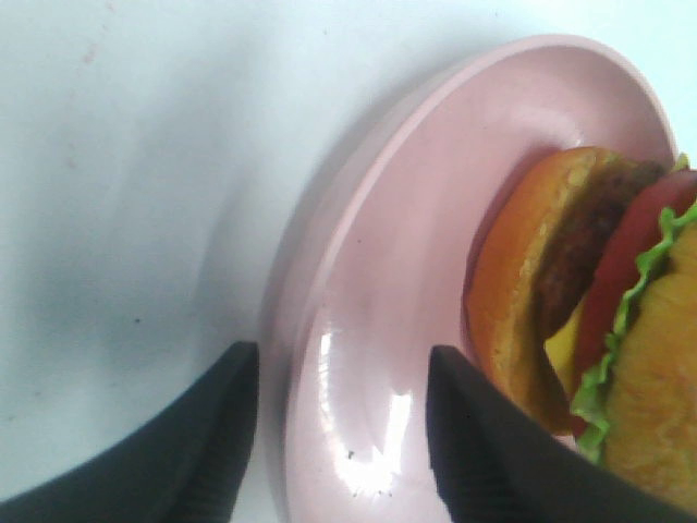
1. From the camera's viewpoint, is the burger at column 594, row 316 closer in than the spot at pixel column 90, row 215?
no
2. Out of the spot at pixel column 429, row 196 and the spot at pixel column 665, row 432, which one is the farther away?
the spot at pixel column 429, row 196
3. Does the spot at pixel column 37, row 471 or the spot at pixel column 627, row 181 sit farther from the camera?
the spot at pixel column 627, row 181
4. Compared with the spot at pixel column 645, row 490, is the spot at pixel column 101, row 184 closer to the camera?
no
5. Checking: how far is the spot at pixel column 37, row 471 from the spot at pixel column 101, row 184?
65 mm
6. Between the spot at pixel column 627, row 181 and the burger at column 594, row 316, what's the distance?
47 mm
